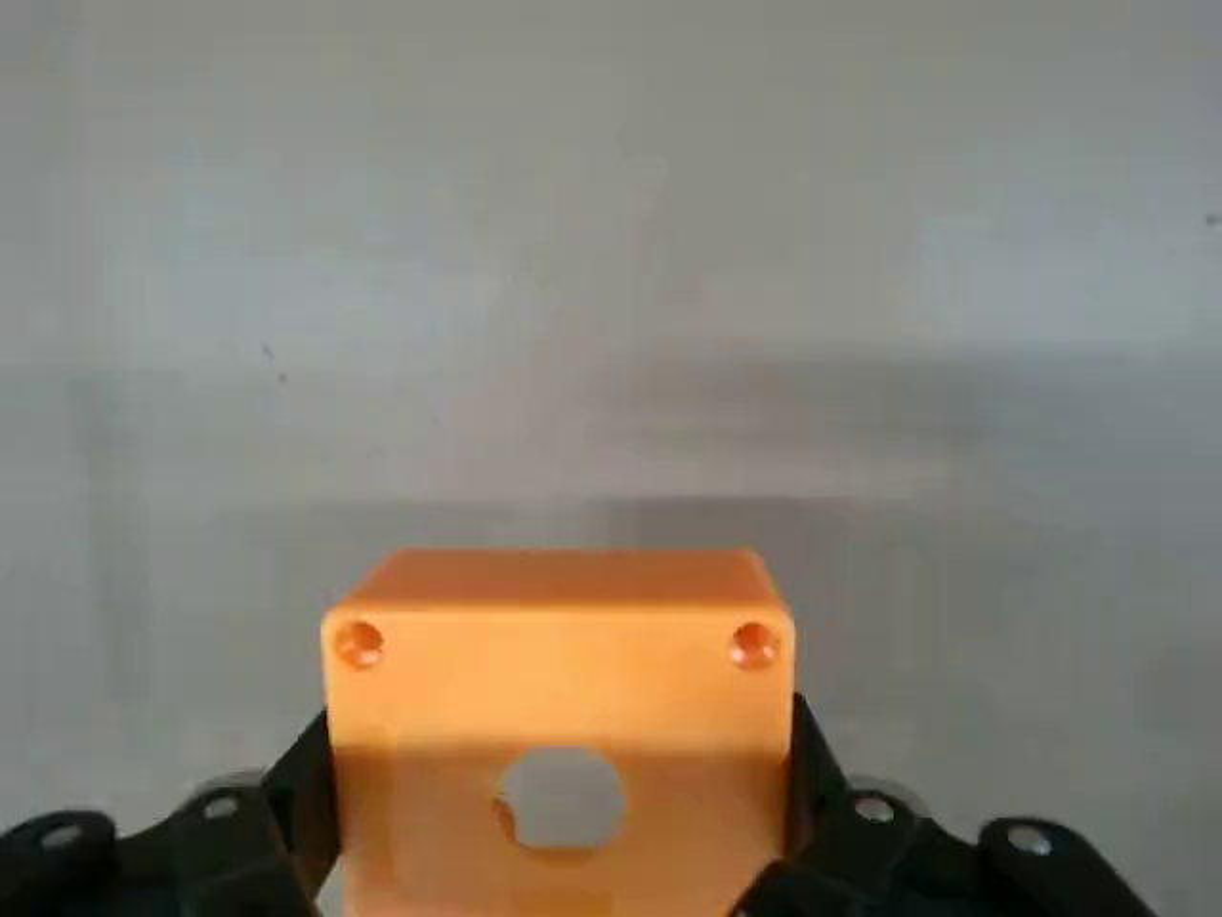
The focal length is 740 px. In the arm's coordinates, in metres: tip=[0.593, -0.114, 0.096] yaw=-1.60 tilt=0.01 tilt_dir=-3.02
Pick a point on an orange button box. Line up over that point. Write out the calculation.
Orange button box: pixel (440, 677)
Where the gripper would land: (594, 578)
Offset right in the picture ~ -0.019 m
Offset up in the picture ~ 0.022 m (measured parallel to the ground, though from here the point appears below the landing spot)
Picture right, in the arm's axes = (cos(yaw), sin(yaw)) = (cos(-1.60), sin(-1.60)) = (-0.029, -1.000)
Picture up, in the arm's axes = (-sin(yaw), cos(yaw)) = (1.000, -0.029)
Move = offset right * picture right + offset up * picture up = -0.019 * (-0.029, -1.000) + 0.022 * (1.000, -0.029) = (0.023, 0.018) m
Target = tip + move = (0.593, -0.114) + (0.023, 0.018) = (0.616, -0.096) m
Distance to move = sqrt(0.023**2 + 0.018**2) = 0.029 m
Lined up before moving (within 0.02 m)? 0.029 >= 0.02, so no
